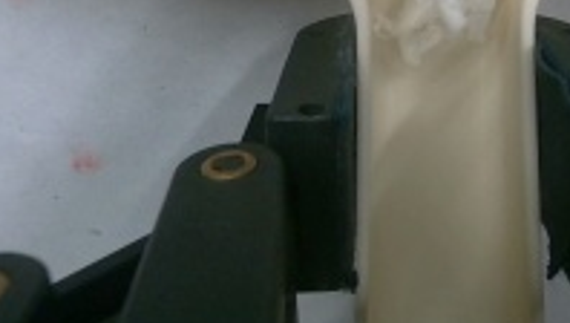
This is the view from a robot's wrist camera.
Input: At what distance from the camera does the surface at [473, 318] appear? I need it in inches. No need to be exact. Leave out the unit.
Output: 4
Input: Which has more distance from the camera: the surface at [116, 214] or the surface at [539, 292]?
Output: surface at [116, 214]
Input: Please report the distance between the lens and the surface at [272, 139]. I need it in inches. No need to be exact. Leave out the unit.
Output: 3
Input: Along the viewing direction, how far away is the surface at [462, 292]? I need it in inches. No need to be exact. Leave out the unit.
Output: 4
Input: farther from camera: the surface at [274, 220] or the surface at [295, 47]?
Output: surface at [295, 47]
